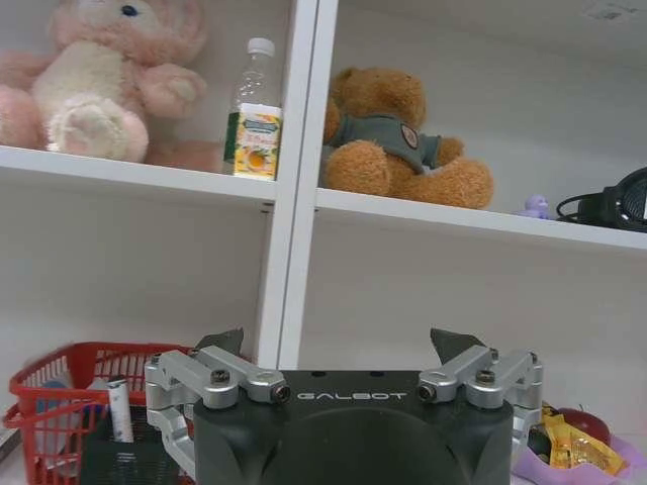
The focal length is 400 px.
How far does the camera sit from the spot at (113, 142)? Depth: 36.6 centimeters.
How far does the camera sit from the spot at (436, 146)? Depth: 55.1 centimeters.
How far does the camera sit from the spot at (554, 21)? Depth: 60.2 centimeters.
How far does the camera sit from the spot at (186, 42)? Depth: 50.4 centimeters.
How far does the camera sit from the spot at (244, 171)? Depth: 40.0 centimeters.
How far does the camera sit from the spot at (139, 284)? Depth: 57.8 centimeters.
